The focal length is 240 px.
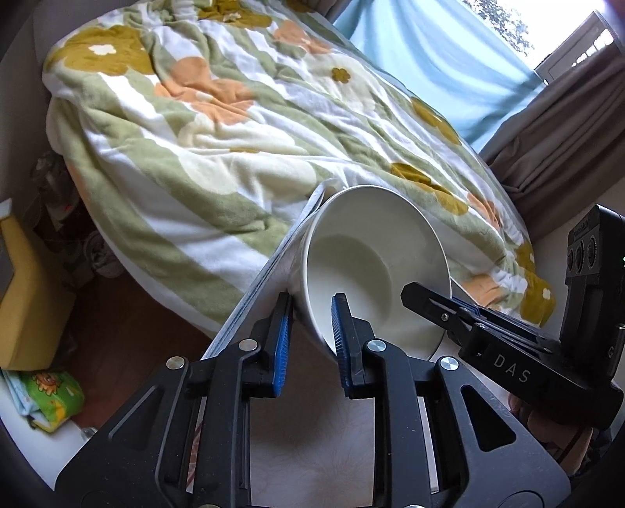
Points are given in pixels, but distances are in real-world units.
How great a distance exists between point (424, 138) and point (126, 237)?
32.91 inches

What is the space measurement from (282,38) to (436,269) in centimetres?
85.5

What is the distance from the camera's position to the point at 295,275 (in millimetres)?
106

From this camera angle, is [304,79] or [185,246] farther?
[304,79]

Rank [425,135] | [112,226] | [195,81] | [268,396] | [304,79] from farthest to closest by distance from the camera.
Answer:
[425,135], [304,79], [195,81], [112,226], [268,396]

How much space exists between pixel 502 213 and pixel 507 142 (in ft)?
1.539

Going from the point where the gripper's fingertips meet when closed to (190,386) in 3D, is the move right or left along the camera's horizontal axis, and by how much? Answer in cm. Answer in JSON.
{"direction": "left", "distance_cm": 3.9}

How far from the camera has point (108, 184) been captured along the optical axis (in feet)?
0.840

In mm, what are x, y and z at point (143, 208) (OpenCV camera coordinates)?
(-249, -45, 290)

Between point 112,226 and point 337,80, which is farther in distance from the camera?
point 337,80

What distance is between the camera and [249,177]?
0.354 m

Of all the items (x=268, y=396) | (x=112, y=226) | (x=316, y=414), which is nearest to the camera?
(x=268, y=396)

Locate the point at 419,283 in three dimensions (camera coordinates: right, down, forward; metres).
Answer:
(0.075, 0.031, 0.156)

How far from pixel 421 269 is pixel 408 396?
0.118m

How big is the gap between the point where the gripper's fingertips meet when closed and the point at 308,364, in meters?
0.054

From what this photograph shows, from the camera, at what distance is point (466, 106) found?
0.922 m

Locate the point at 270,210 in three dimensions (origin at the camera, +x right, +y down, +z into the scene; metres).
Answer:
(-0.067, -0.047, 0.383)

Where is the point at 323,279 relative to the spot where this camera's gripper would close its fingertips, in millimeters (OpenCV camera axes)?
(8, -8, 26)

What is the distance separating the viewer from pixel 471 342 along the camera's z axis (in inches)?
3.44

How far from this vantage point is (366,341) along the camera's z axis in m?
0.079

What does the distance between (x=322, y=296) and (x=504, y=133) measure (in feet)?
4.360

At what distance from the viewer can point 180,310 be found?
0.337 m

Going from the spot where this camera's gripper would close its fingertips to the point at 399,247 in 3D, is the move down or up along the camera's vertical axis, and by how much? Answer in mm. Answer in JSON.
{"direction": "up", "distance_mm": 29}

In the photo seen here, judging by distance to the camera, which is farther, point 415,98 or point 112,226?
point 415,98

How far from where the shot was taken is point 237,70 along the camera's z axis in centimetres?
48.7

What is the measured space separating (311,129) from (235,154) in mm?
221

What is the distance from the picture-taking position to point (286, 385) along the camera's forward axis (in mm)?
138
